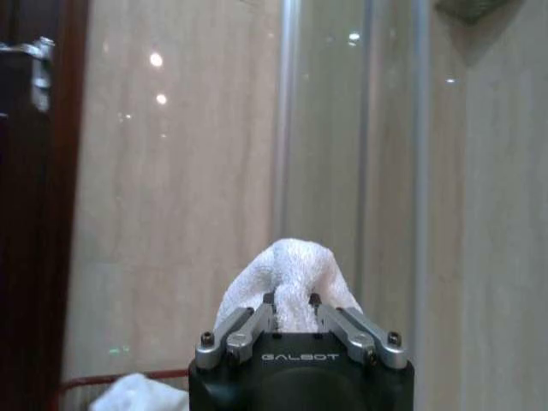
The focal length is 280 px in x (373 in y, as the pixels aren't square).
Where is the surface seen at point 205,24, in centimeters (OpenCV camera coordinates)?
(-18.0, -36.1, 72.4)

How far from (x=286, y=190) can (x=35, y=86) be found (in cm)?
65.7

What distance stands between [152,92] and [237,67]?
22.1 cm

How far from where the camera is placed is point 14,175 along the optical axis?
0.672 m

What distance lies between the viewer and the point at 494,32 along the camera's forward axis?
105.6 centimetres

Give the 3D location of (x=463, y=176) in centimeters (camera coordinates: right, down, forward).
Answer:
(68.6, -8.8, 100.2)

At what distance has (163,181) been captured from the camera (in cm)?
68.6

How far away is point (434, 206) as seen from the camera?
953 millimetres

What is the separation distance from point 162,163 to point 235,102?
221 millimetres

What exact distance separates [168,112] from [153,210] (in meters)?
0.185

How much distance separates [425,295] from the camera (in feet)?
3.037

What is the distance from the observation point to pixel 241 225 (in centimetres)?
73.7

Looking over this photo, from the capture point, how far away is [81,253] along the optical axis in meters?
0.645

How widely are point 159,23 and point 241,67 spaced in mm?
214

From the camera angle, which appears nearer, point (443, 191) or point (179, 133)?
point (179, 133)

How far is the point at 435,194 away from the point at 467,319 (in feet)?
1.184

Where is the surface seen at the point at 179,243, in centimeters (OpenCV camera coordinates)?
(-23.8, 6.4, 69.2)

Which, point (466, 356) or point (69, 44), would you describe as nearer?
point (69, 44)

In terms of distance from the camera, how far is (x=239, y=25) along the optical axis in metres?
0.751

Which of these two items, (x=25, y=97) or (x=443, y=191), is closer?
(x=25, y=97)

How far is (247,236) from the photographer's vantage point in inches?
29.14
